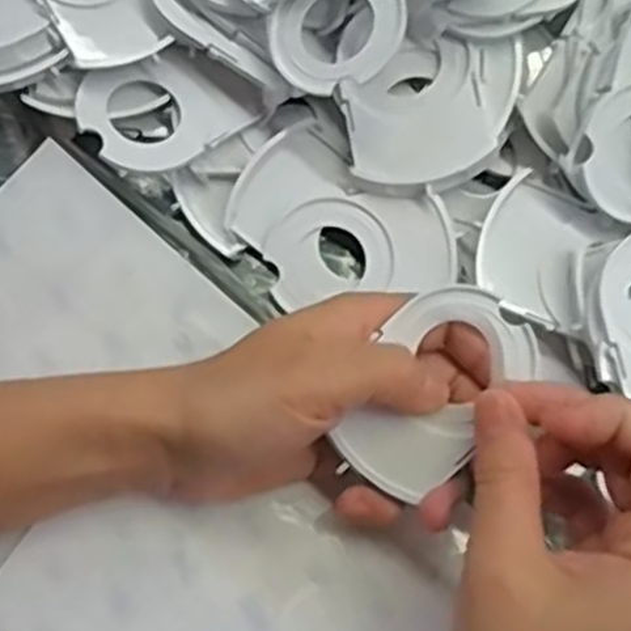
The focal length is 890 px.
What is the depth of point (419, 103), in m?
0.35
